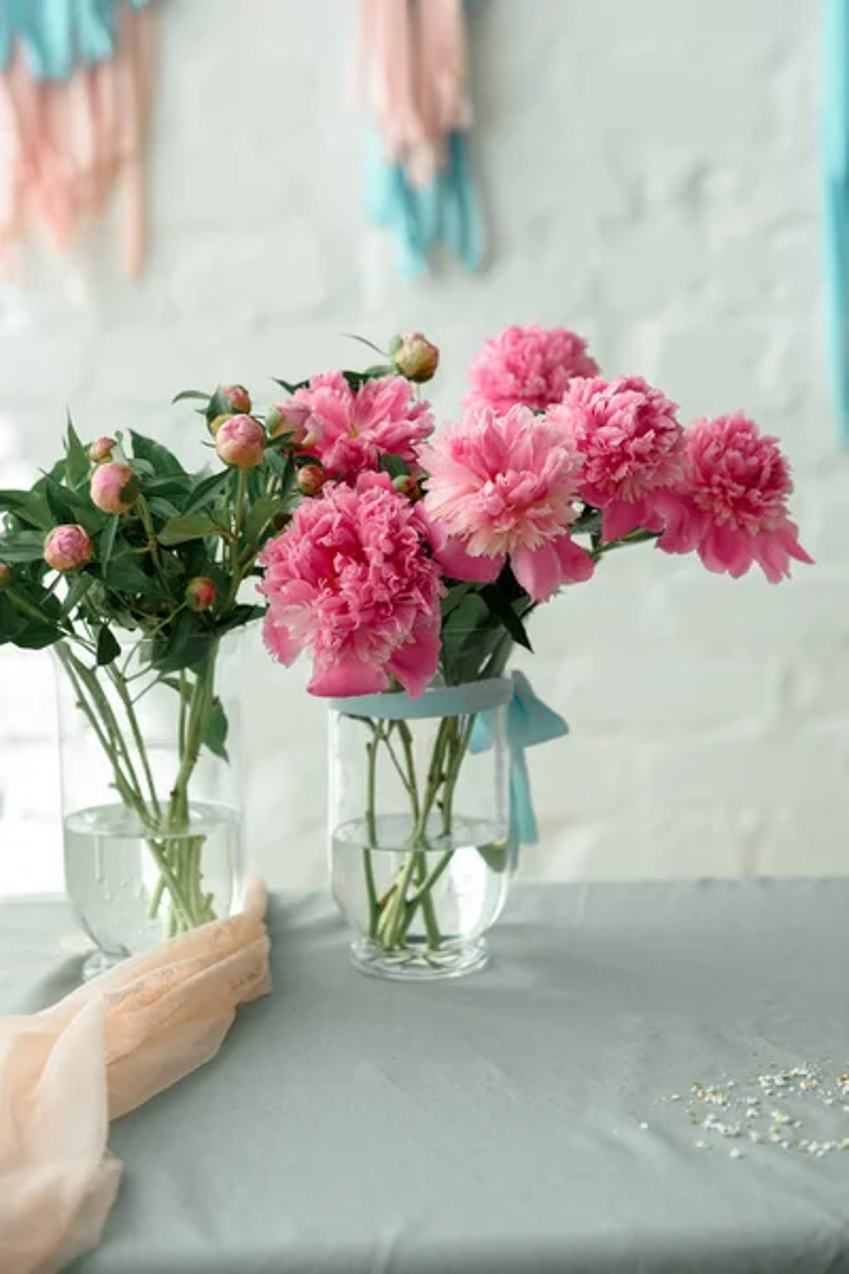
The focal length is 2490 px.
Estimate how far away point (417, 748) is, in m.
1.699
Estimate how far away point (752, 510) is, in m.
1.615
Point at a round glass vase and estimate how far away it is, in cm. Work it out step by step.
Position in the image: (147, 797)
Endpoints: (147, 648), (147, 950)
Size in the image = 950 - 648 = 302 px
Real size ≈ 20.6 cm
Depth = focal length × real size / size in the image = 2490 × 20.6 / 302 = 169.8 cm
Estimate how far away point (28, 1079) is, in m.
1.443
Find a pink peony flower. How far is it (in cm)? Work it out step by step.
Position in the image: (355, 591)
Endpoints: (344, 485), (366, 693)
Size in the image = √((366 - 344)² + (693 - 485)²) = 209 px
Real size ≈ 12.7 cm
Depth = focal length × real size / size in the image = 2490 × 12.7 / 209 = 151.3 cm
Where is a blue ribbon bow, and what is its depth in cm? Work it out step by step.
Position in the image: (518, 739)
Endpoints: (514, 865), (523, 674)
Size in the image = √((523 - 514)² + (865 - 674)²) = 191 px
Real size ≈ 13.8 cm
Depth = focal length × real size / size in the image = 2490 × 13.8 / 191 = 179.9 cm
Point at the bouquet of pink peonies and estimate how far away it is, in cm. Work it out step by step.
Position in the image: (470, 587)
Endpoints: (355, 956), (584, 345)
Size in the image = √((584 - 355)² + (956 - 345)²) = 653 px
Real size ≈ 42.1 cm
Depth = focal length × real size / size in the image = 2490 × 42.1 / 653 = 160.5 cm
